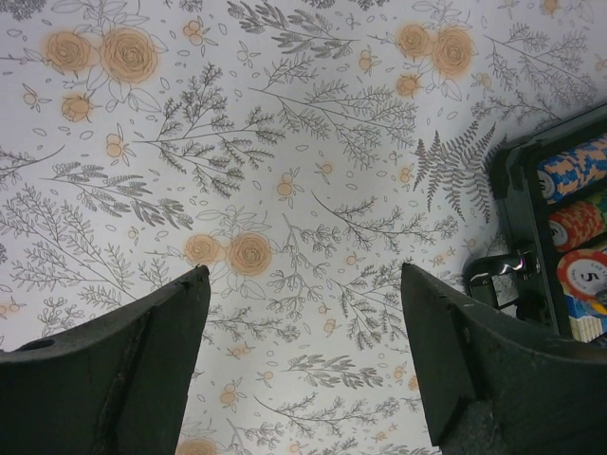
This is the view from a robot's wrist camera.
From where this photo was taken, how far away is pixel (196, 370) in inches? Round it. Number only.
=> 13
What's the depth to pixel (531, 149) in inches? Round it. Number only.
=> 13
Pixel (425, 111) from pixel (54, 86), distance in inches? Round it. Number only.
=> 12
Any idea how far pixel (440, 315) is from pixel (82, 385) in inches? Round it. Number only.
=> 3
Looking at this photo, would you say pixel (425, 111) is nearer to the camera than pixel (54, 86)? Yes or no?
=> No.
